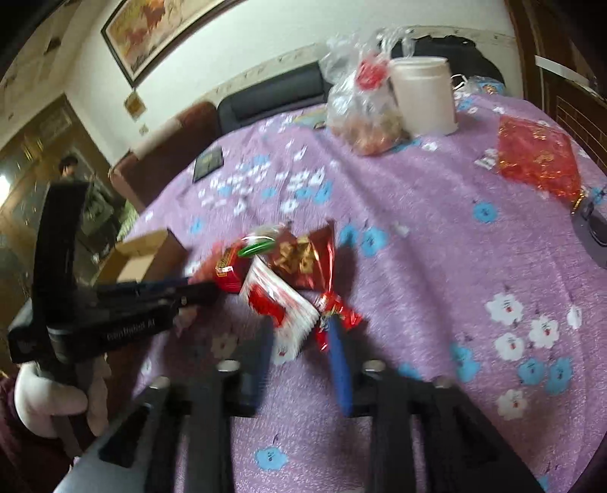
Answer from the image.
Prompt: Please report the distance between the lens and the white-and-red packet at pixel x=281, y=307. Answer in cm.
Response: 15.0 cm.

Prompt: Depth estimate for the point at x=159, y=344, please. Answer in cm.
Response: 19.3 cm.

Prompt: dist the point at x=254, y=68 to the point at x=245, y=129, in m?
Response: 1.197 m.

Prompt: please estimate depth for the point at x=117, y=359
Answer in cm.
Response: 17.1 cm.

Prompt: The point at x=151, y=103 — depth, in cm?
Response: 153.7 cm.

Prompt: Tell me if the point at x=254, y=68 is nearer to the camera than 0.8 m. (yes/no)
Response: No.

